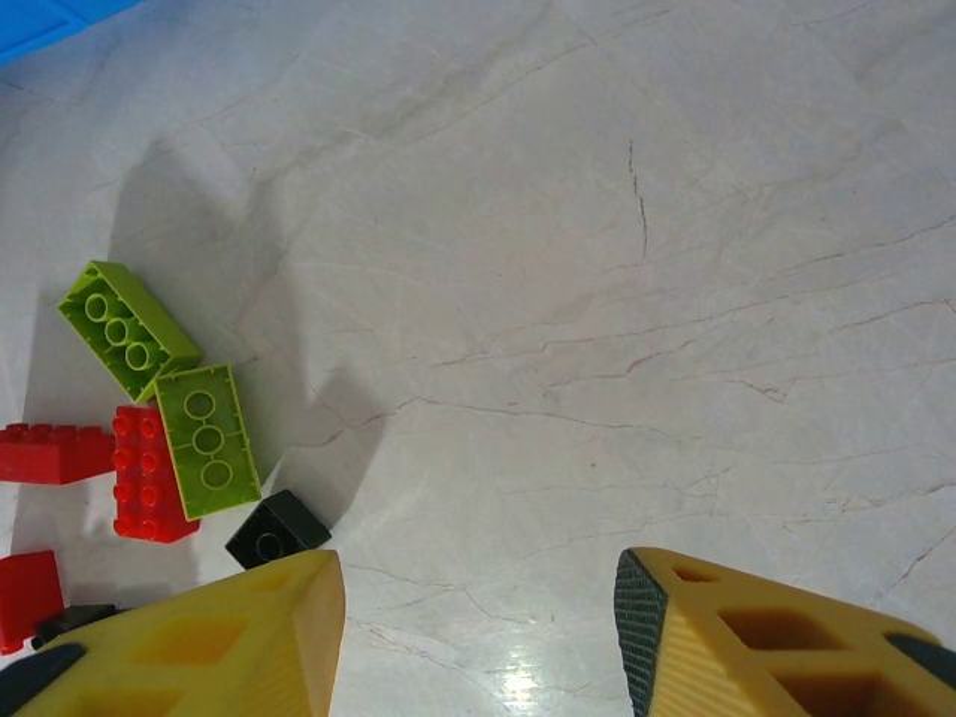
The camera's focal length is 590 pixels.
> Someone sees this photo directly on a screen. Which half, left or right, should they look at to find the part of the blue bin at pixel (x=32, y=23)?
Left.
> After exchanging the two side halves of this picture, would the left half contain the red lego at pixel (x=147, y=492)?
No.
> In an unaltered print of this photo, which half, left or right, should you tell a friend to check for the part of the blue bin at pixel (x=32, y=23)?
Left.
